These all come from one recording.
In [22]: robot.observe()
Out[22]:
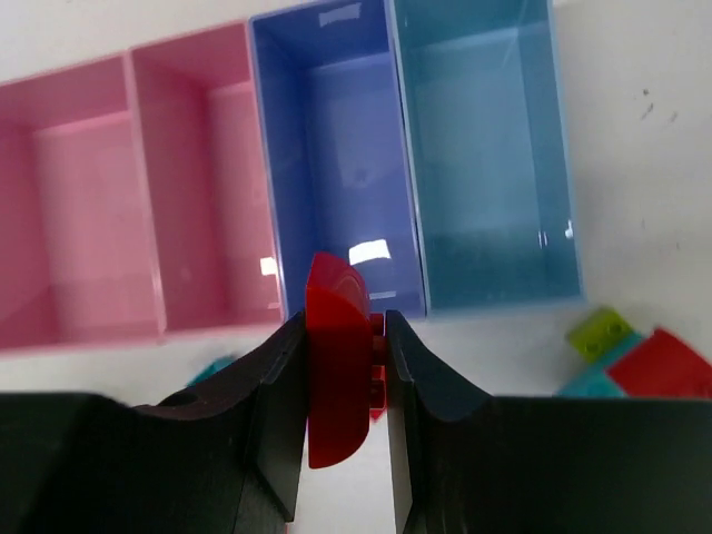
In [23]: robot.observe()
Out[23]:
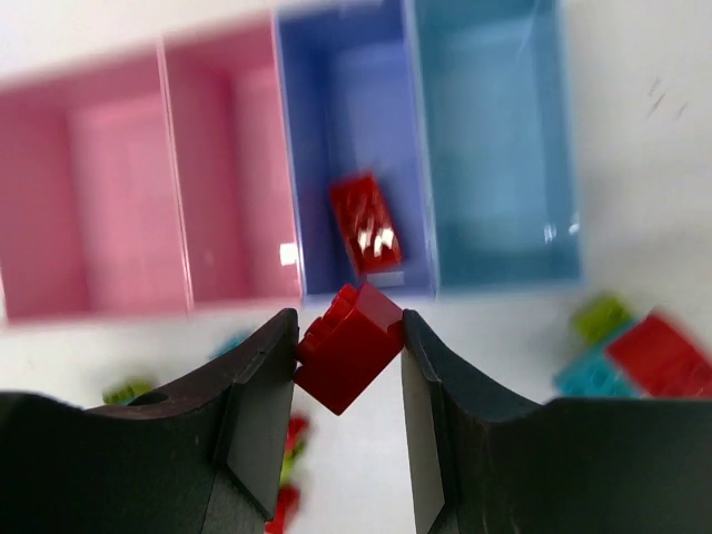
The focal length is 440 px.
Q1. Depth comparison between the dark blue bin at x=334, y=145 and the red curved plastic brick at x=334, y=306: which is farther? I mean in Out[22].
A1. The dark blue bin

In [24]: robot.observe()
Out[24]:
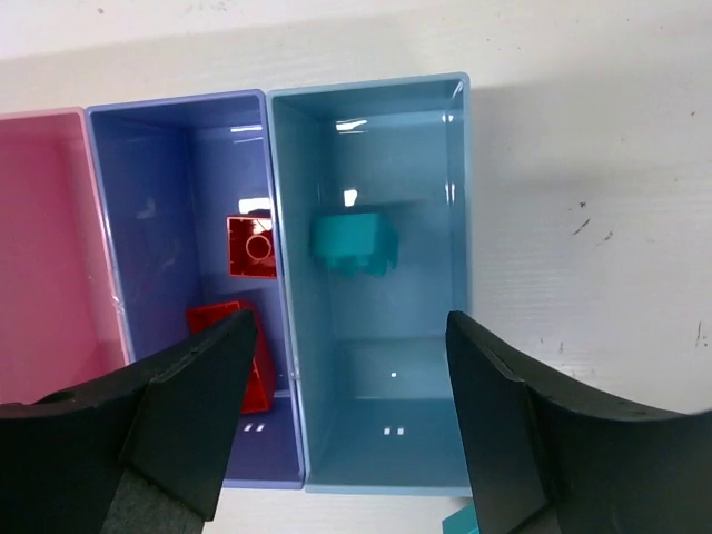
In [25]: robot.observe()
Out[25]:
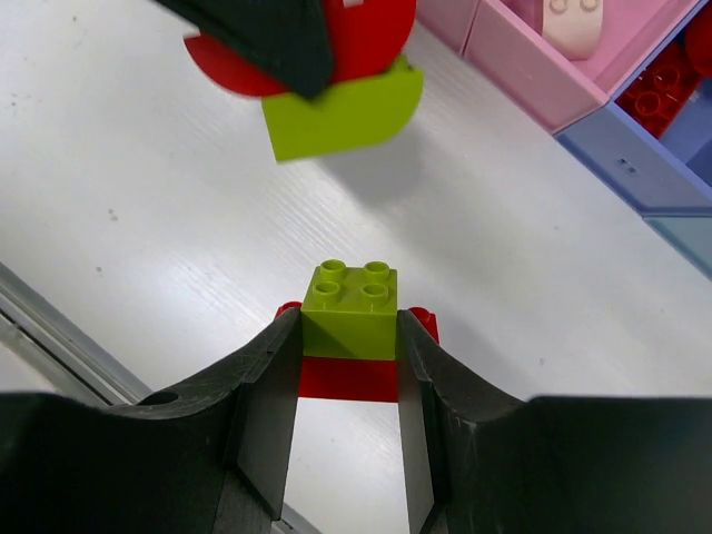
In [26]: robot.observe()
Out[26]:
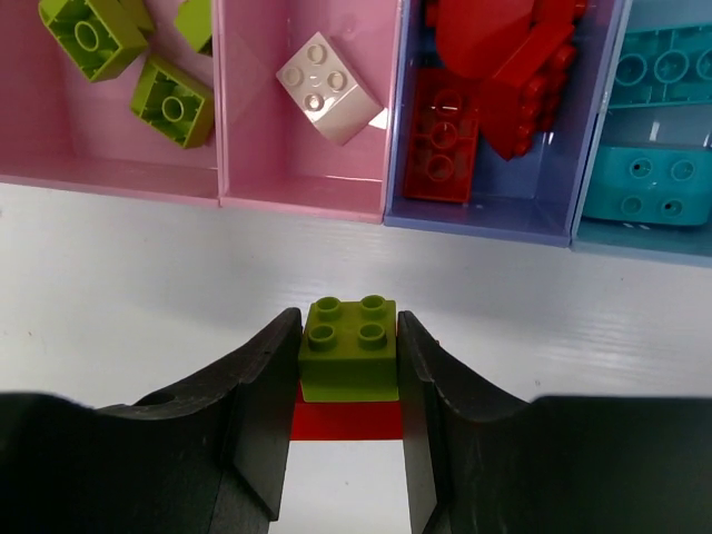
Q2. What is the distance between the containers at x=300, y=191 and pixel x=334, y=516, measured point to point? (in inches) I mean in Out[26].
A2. 10.4 inches

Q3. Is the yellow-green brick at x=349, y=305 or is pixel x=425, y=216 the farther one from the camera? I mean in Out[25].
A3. Pixel x=425, y=216

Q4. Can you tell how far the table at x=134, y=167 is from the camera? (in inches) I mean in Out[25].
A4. 11.7 inches

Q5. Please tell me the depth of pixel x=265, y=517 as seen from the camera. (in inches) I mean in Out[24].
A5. 11.1 inches

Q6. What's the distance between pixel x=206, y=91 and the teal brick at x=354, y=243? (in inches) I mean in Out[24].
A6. 4.7 inches

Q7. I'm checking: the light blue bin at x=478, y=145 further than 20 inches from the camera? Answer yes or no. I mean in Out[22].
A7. No

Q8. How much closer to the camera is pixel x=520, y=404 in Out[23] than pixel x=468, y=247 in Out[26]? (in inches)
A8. 7.1 inches

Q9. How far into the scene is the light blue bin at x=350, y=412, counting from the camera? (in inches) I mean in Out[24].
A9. 9.6 inches

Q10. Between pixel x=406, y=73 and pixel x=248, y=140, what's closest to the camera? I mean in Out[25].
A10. Pixel x=406, y=73

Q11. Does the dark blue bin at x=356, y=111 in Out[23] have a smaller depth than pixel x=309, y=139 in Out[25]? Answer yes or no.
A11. No

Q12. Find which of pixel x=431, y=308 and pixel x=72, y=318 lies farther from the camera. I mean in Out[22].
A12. Pixel x=72, y=318

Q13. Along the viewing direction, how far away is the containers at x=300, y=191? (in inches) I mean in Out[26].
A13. 8.4 inches

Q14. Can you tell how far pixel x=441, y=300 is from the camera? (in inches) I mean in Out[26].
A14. 10.5 inches

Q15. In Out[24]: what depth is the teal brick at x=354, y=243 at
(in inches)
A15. 7.9 inches

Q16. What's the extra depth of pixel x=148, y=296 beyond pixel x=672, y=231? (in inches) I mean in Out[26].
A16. 4.8 inches

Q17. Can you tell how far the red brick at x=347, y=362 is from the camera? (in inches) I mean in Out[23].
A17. 5.1 inches

